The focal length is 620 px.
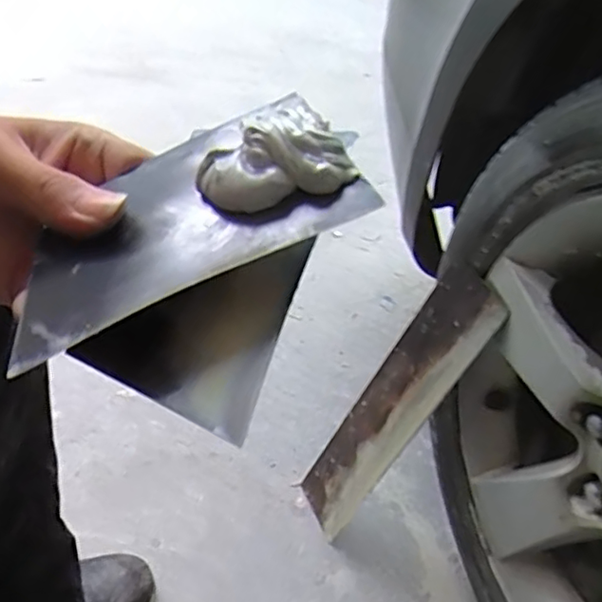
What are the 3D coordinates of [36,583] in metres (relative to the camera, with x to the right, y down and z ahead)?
(-0.208, 0.222, 0.488)

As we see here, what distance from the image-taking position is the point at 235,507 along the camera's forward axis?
763 millimetres

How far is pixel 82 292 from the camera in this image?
209 mm

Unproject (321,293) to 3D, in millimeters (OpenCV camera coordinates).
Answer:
(36, -13, 1112)

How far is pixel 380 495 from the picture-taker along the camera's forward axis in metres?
0.785

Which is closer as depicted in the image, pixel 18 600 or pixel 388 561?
pixel 18 600

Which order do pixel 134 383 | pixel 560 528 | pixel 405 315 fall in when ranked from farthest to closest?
pixel 405 315 > pixel 560 528 > pixel 134 383

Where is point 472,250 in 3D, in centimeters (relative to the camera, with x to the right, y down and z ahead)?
(17.1, -5.1, 62.3)

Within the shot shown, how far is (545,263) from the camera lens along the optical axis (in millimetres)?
553

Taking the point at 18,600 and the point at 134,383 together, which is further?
the point at 18,600

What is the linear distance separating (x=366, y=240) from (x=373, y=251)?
0.094ft

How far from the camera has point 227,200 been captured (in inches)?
8.18

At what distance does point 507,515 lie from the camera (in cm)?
61.8

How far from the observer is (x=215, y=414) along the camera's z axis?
18.7 cm

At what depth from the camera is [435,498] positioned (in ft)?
2.562

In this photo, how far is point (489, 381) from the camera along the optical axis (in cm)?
63.0

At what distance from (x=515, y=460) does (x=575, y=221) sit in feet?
0.913

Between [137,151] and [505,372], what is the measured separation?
1.578ft

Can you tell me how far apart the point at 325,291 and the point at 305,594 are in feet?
1.820

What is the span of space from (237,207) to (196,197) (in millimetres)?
23

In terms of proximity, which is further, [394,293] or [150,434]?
[394,293]

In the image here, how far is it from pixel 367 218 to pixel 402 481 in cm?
58.4

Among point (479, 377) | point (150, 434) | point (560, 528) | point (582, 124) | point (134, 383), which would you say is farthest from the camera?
point (150, 434)
